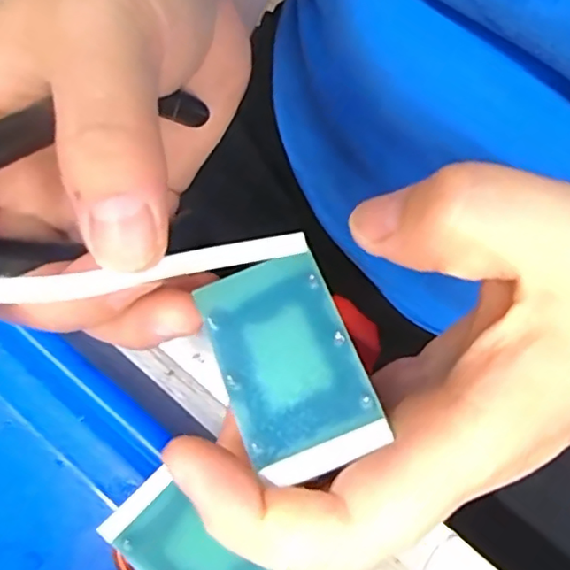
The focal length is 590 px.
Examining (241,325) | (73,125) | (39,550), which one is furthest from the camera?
(39,550)

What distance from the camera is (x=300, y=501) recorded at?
0.373 ft

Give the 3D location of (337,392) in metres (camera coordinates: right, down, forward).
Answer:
(0.011, 0.023, 0.128)

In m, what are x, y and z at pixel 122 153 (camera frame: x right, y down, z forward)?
(-0.032, -0.026, 0.117)

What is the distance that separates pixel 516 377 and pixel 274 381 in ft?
0.164

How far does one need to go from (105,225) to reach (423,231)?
0.206 ft

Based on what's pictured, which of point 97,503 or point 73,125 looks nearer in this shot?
point 73,125

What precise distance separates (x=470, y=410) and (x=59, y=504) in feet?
0.536

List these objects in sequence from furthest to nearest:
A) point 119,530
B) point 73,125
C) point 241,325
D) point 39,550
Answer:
point 39,550
point 119,530
point 241,325
point 73,125

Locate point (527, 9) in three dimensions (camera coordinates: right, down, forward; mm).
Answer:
(73, -83, 178)

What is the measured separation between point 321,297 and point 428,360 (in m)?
0.049

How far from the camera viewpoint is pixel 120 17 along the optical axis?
0.122 meters

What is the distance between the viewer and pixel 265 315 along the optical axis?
0.137m

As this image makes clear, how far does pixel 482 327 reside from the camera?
12.7cm

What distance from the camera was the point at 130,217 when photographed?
0.120 meters

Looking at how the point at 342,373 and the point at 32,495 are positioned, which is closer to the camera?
the point at 342,373

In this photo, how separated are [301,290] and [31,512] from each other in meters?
0.147

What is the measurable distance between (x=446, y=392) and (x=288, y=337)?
0.119ft

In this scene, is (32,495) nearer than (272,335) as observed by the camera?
No

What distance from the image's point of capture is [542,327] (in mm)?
118

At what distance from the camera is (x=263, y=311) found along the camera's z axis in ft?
0.453

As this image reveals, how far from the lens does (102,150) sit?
0.382 ft

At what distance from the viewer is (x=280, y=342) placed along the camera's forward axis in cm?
13.5
